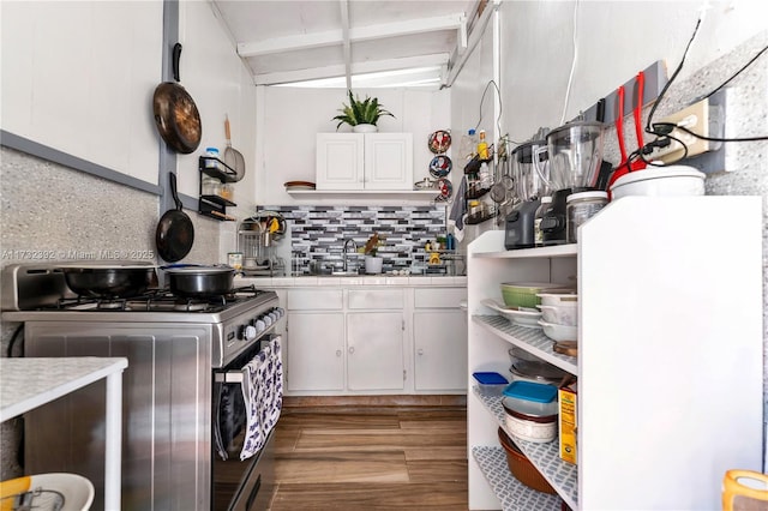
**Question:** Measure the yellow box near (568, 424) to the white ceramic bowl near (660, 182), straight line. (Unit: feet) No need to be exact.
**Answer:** approx. 2 feet

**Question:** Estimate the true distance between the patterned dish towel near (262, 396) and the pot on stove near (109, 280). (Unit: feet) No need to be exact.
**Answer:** approx. 2 feet

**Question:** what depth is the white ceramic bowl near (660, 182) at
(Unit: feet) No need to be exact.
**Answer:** approx. 3 feet

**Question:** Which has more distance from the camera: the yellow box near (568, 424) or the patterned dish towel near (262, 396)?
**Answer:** the patterned dish towel

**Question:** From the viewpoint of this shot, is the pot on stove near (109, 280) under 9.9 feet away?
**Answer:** yes

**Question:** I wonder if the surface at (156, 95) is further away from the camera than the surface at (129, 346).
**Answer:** yes

